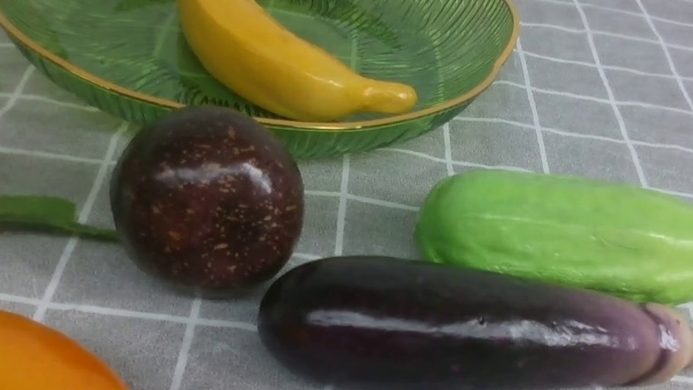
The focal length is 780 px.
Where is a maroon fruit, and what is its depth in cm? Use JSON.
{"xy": [208, 205], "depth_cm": 24.0}
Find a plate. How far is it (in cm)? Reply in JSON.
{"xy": [406, 14], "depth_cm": 44.1}
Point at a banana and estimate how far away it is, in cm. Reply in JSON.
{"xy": [269, 65], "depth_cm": 34.0}
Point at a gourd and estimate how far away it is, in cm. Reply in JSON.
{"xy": [616, 239], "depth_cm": 27.5}
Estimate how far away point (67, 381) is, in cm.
18.0
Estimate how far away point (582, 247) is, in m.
0.274
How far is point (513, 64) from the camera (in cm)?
43.8
